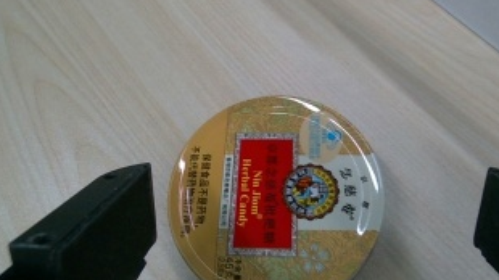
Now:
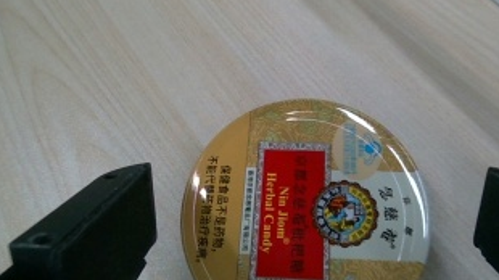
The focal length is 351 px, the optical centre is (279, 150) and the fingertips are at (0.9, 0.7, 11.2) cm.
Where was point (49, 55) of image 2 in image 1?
[49, 67]
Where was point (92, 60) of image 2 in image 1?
[89, 70]
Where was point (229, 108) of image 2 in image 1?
[211, 108]
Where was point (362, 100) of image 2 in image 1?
[331, 99]
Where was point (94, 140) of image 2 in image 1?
[90, 140]
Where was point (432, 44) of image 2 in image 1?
[392, 49]
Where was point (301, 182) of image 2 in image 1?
[272, 166]
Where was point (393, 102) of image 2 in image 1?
[358, 100]
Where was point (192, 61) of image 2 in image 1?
[179, 69]
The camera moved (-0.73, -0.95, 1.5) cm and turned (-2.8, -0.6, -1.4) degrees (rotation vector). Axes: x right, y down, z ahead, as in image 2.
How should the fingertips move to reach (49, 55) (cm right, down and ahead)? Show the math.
Match in image 1: (49, 67)
Lens distortion: small
Corrected for the turn = (49, 67) rotated by (2.8, 0.6, 1.4) degrees = (54, 44)
Disparity in y = 44 - 55 = -11 px
Pixels from centre = 44 - 150 = -106 px
Depth = (focal length · move down - pixels from centre · move ahead) / disparity = (351 · (-0.95) - (-106) · 1.5) / (-11) = (-333.45 - (-159)) / (-11) = -174.45 / (-11) = 15.9 cm
Right of the camera = (x - centre x) · depth / focal length = (49 - 279) · 15.9 / 351 = -10.4 cm
Down from the camera = (y - centre y) · depth / focal length = (55 - 150) · 15.9 / 351 = -4.3 cm
From the fingertips = (right, down, depth) - fingertips = (-10.4, -4.3, 15.9) - (0.9, 0.7, 11.2) = (-11.3, -5.0, 4.7) cm
Would the fingertips close on that exact spot? no
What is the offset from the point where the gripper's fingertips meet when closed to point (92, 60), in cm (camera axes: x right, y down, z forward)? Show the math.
Match in image 1: (89, 70)
Lens distortion: small
Corrected for the turn = (89, 70) rotated by (2.8, 0.6, 1.4) degrees = (94, 48)
Disparity in y = 48 - 60 = -12 px
Pixels from centre = 48 - 150 = -102 px
Depth = (focal length · move down - pixels from centre · move ahead) / disparity = (351 · (-0.95) - (-102) · 1.5) / (-12) = (-333.45 - (-153)) / (-12) = -180.45 / (-12) = 15.0 cm
Right of the camera = (x - centre x) · depth / focal length = (92 - 279) · 15.0 / 351 = -8.0 cm
Down from the camera = (y - centre y) · depth / focal length = (60 - 150) · 15.0 / 351 = -3.8 cm
From the fingertips = (right, down, depth) - fingertips = (-8.0, -3.8, 15.0) - (0.9, 0.7, 11.2) = (-8.9, -4.5, 3.8) cm
Would the fingertips close on that exact spot? no
